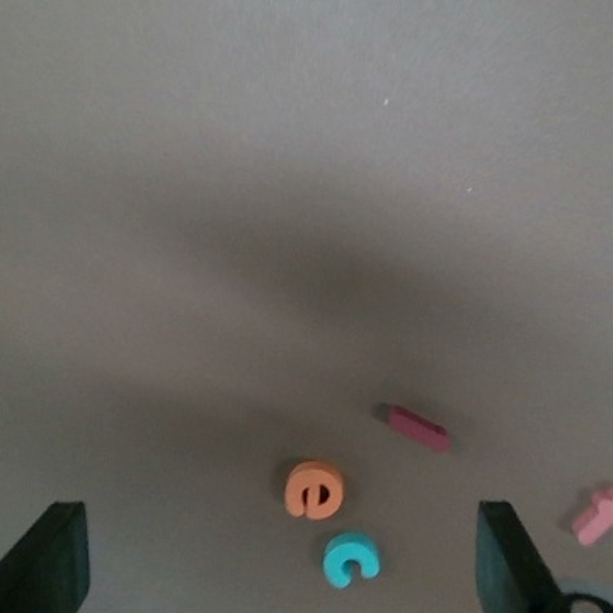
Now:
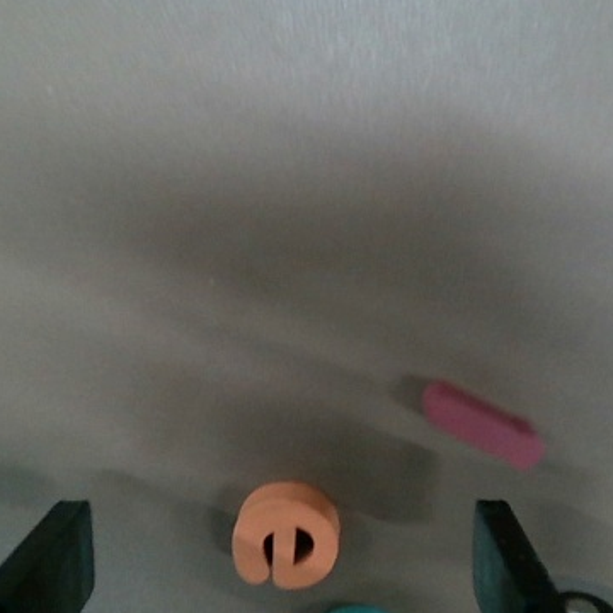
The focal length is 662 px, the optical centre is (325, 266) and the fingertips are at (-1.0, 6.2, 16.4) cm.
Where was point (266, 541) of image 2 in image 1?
[304, 492]
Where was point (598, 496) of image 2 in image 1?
[481, 471]
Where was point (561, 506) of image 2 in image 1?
[461, 476]
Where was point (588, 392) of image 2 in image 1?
[474, 413]
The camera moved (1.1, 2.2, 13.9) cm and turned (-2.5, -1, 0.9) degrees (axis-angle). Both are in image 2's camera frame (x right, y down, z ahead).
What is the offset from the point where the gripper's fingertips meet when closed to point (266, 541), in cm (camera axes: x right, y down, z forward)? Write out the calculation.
Same point in image 1: (304, 492)
Lens distortion: small
Without the rotation = (304, 492) rotated by (2.5, 1, -0.9) degrees = (319, 460)
Parallax in y = 460 - 541 = -81 px
Pixels from centre = 460 - 266 = 194 px
Depth = (focal length × move down - pixels from centre × move ahead) / parallax = (662 × 2.2 - 194 × 13.9) / (-81) = (1456.4 - 2696.6) / (-81) = -1240.2 / (-81) = 15.3 cm
Right of the camera = (x - centre x) × depth / focal length = (266 - 325) × 15.3 / 662 = -1.4 cm
Down from the camera = (y - centre y) × depth / focal length = (541 - 266) × 15.3 / 662 = 6.4 cm
Offset = (right, down, depth) - fingertips = (-1.4, 6.4, 15.3) - (-1.0, 6.2, 16.4) = (-0.4, 0.2, -1.1) cm
If I closed now, would that point be between the fingertips? yes
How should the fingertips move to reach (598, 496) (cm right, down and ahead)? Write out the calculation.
Same point in image 1: (481, 471)
Lens distortion: small
Without the rotation = (481, 471) rotated by (2.5, 1, -0.9) degrees = (494, 438)
Parallax in x = 494 - 598 = -104 px
Pixels from centre = 494 - 325 = 169 px
Depth = (focal length × move right - pixels from centre × move ahead) / parallax = (662 × 1.1 - 169 × 13.9) / (-104) = (728.2 - 2349.1) / (-104) = -1620.9 / (-104) = 15.6 cm
Right of the camera = (x - centre x) × depth / focal length = (598 - 325) × 15.6 / 662 = 6.4 cm
Down from the camera = (y - centre y) × depth / focal length = (496 - 266) × 15.6 / 662 = 5.4 cm
Offset = (right, down, depth) - fingertips = (6.4, 5.4, 15.6) - (-1.0, 6.2, 16.4) = (7.4, -0.8, -0.8) cm
If I closed now, would that point be between the fingertips? no
